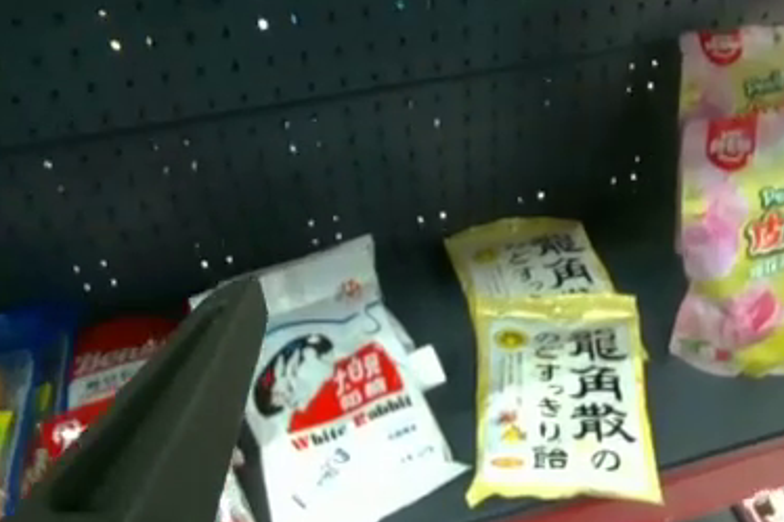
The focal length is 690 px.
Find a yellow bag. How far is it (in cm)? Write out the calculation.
Location: (560, 403)
Edges: (478, 401), (644, 397)
Size in the image = sqrt((644 - 478)**2 + (401 - 397)**2) = 166 px
Real size ~ 12.3 cm
Distance from the camera = focal length * real size / size in the image = 690 * 12.3 / 166 = 51.1 cm
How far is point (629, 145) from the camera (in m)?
0.651
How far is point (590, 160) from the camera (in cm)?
64.8
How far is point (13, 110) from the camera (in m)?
0.466
